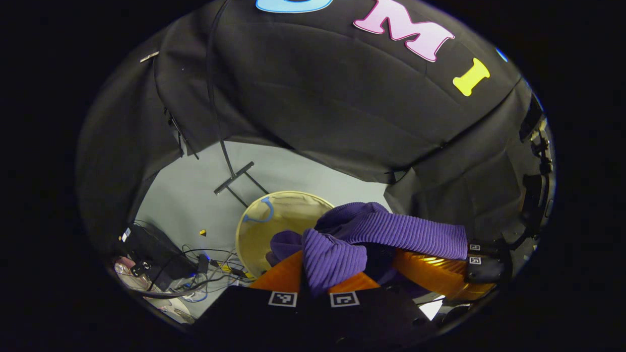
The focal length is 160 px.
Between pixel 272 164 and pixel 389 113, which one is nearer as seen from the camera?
pixel 389 113

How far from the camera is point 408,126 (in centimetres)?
61.3

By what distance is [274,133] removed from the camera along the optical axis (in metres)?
0.845

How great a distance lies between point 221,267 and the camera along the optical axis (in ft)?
2.042

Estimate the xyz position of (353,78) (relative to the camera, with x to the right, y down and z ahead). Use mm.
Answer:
(148, -409, 482)

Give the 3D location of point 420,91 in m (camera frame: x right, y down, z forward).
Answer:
(0.410, -0.372, 0.435)

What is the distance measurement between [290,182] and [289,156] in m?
0.199

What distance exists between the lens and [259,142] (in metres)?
0.928

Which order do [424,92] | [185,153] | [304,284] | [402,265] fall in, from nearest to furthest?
1. [304,284]
2. [402,265]
3. [424,92]
4. [185,153]

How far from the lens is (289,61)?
1.474ft

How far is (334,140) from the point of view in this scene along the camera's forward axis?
79.5cm

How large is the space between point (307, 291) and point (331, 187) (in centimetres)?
93.9

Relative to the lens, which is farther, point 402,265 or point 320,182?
point 320,182

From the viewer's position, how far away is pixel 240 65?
463mm

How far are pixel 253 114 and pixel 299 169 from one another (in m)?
0.475

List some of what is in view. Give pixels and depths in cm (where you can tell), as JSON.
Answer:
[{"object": "dark box", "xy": [153, 255]}, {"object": "thin black stand", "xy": [234, 177], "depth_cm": 89.6}, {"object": "pale grey floor", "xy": [193, 194], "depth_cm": 81.2}]

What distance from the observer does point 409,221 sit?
110mm

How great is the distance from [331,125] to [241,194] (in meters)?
0.666
